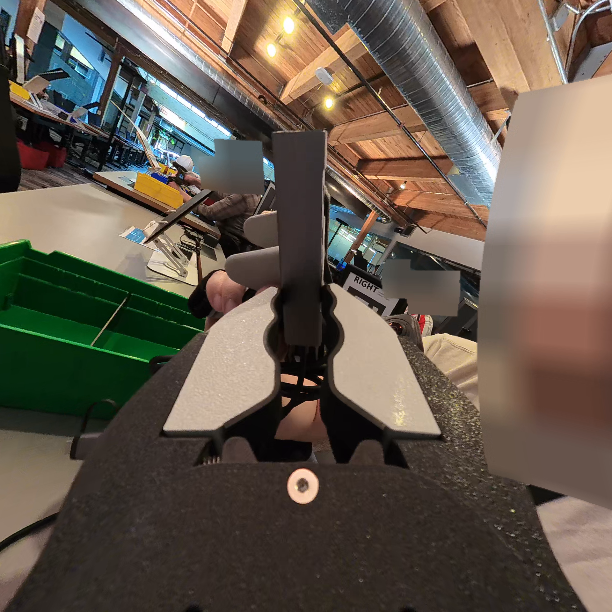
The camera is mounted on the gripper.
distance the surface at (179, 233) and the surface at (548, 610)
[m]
The distance from the surface at (179, 233) to the surface at (548, 610) is 1.70 m.

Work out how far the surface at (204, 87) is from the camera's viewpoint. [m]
The surface at (204, 87) has a depth from the camera of 4.91 m.

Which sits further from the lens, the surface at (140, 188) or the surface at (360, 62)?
When the surface at (360, 62) and the surface at (140, 188) are compared by camera distance, the farther is the surface at (360, 62).

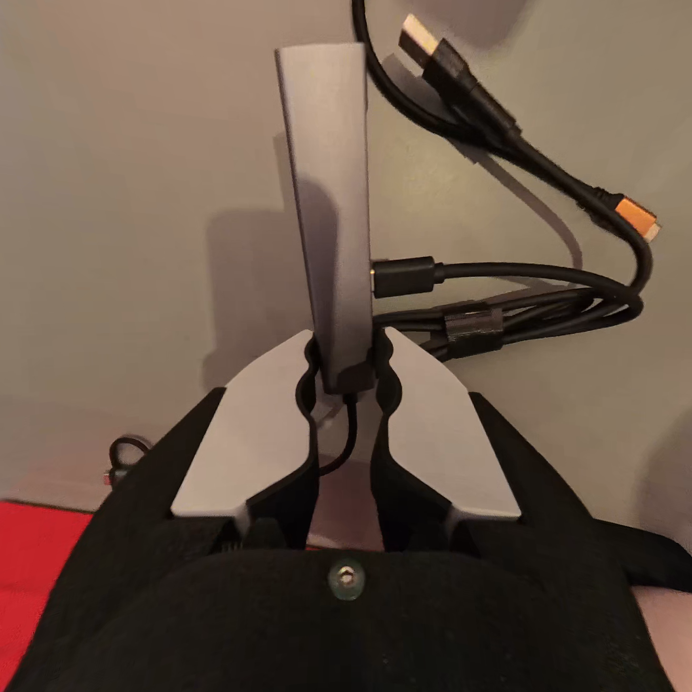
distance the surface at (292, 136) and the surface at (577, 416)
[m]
The distance from the surface at (292, 136) to the surface at (577, 416) is 0.20 m.

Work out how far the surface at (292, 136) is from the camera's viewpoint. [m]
The surface at (292, 136) has a depth from the camera of 0.08 m.

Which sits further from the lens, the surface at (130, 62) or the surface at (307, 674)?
When the surface at (307, 674) and the surface at (130, 62) are compared by camera distance, the farther is the surface at (130, 62).

